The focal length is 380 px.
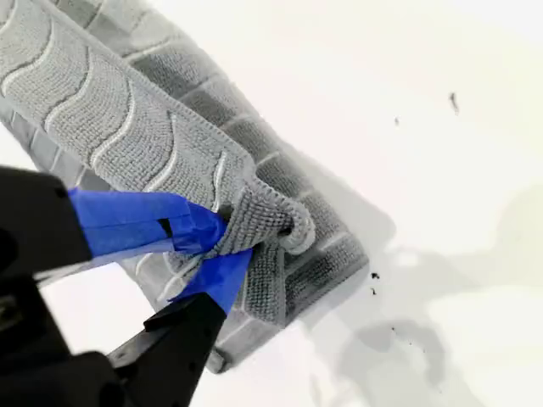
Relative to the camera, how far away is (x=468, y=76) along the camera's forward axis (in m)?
0.13

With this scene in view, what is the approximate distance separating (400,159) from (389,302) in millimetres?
74

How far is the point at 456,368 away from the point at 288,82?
153mm

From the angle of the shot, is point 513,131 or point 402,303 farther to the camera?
point 402,303

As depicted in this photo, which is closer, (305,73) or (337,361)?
(305,73)

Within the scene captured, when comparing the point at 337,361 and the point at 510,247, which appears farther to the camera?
the point at 337,361

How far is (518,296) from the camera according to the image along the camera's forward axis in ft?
0.52

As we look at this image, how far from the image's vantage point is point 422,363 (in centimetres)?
19.0

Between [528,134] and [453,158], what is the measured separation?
2.4 centimetres

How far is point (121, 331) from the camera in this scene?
0.922 ft

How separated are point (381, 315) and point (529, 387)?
69 millimetres

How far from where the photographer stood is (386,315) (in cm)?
19.0

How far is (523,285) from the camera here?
15.5 cm

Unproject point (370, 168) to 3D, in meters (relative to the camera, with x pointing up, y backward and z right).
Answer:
(0.014, -0.159, 0.040)

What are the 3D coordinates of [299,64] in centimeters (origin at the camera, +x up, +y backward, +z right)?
(5.5, -15.2, 1.0)

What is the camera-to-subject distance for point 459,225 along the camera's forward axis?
154 millimetres

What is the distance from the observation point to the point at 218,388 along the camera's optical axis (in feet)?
0.90
